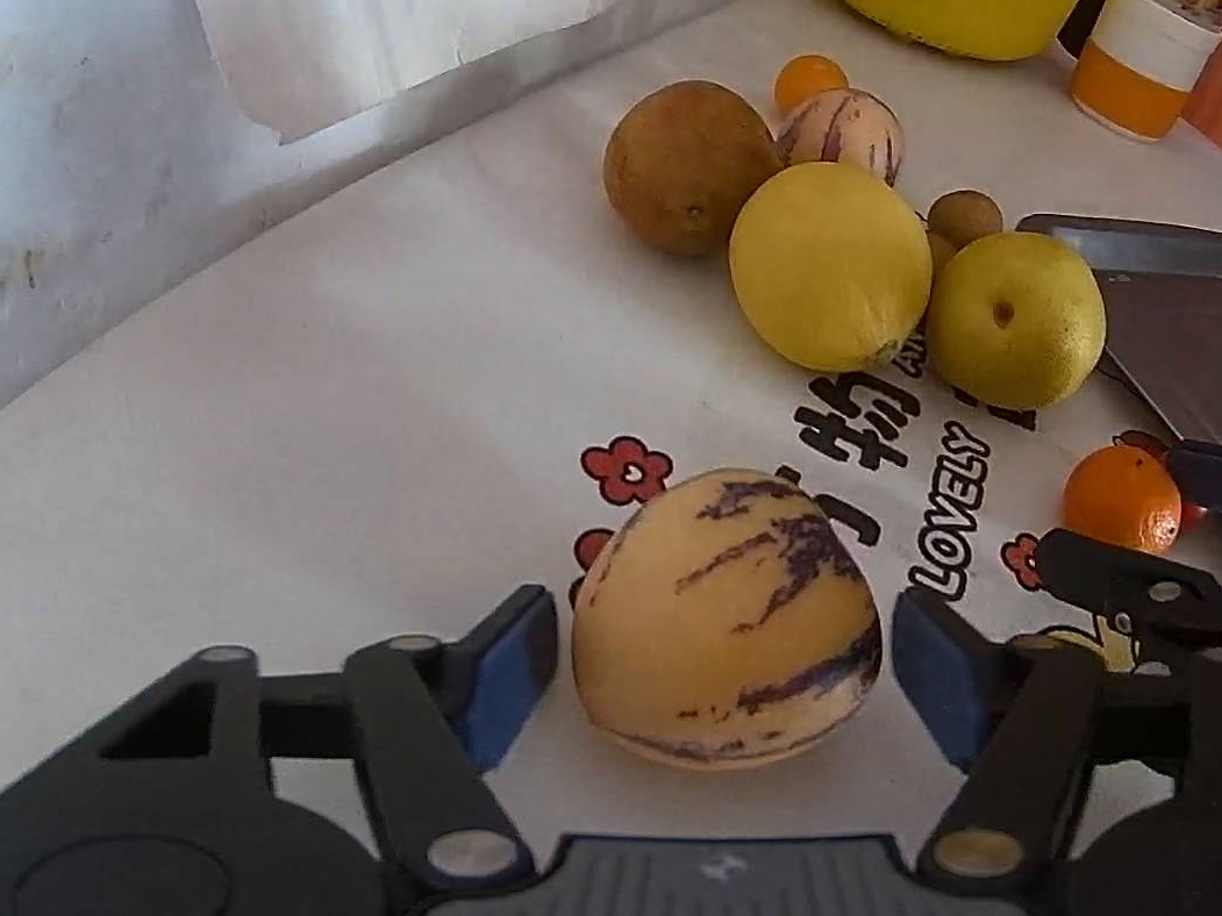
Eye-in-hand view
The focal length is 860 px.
Where along the depth axis is the pale striped melon @ <726, 618>, counting from the camera?
Answer:
0.122 m
Determine whether the pale striped melon @ <726, 618> is narrower than 0.088 m. Reply YES or NO.
Answer:
YES
